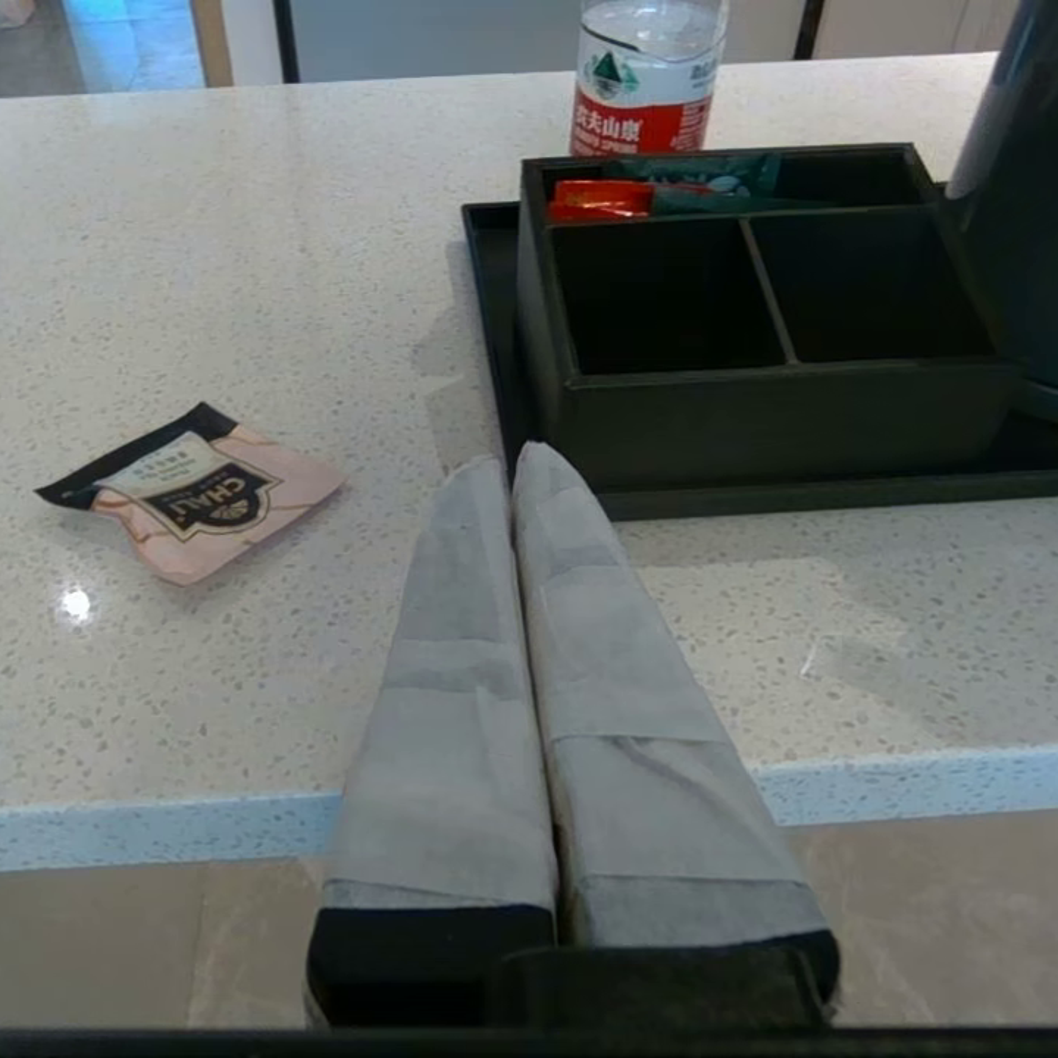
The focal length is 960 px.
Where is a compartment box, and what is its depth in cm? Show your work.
Position in the image: (761, 347)
Edges: (761, 214), (773, 479)
Size in the image = sqrt((773 - 761)^2 + (479 - 214)^2) = 265 px
True size ≈ 10.7 cm
Depth = focal length * true size / size in the image = 960 * 10.7 / 265 = 38.8 cm
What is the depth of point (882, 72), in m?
0.70
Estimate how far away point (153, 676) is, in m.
0.33
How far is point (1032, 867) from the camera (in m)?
1.15
